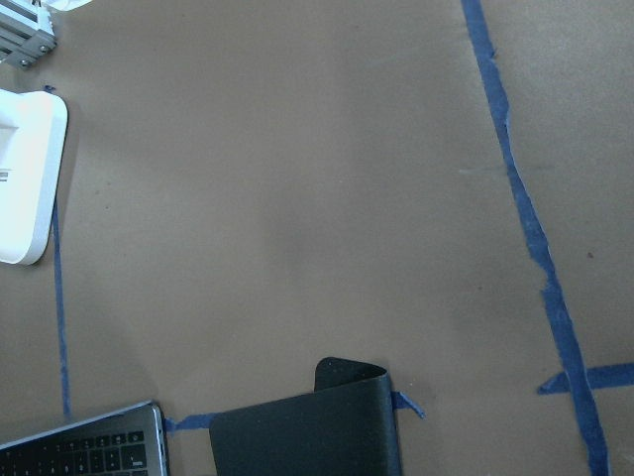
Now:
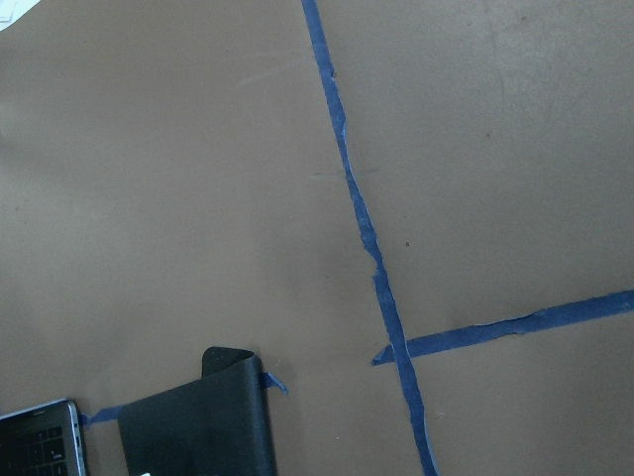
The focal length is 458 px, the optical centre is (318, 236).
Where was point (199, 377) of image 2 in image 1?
[311, 390]
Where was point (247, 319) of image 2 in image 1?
[373, 329]
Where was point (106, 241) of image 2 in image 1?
[201, 232]
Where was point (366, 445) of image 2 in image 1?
out of view
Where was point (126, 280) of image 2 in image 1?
[224, 275]
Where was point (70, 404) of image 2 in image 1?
[155, 407]
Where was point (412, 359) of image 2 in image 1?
[593, 391]
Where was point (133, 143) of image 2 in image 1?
[237, 126]
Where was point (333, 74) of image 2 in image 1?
[493, 56]
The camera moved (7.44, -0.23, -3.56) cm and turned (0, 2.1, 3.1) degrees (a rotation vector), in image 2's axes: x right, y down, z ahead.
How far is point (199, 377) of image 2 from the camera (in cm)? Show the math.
In image 1: (311, 390)
Lens distortion: small
Corrected for the turn = (311, 390) rotated by (0, -2.1, -3.1) degrees = (303, 391)
Parallax in x = 303 - 199 = 104 px
Pixels from centre = 303 - 318 = -15 px
Depth = (focal length * move right - pixels from centre * move ahead) / parallax = (458 * 7.44 - (-15) * (-3.56)) / 104 = (3407.52 - 53.4) / 104 = 3354.12 / 104 = 32.3 cm
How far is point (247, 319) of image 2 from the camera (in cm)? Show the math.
In image 1: (373, 329)
Lens distortion: small
Corrected for the turn = (373, 329) rotated by (0, -2.1, -3.1) degrees = (361, 326)
Parallax in x = 361 - 247 = 114 px
Pixels from centre = 361 - 318 = 43 px
Depth = (focal length * move right - pixels from centre * move ahead) / parallax = (458 * 7.44 - 43 * (-3.56)) / 114 = (3407.52 - (-153.08)) / 114 = 3560.6 / 114 = 31.2 cm
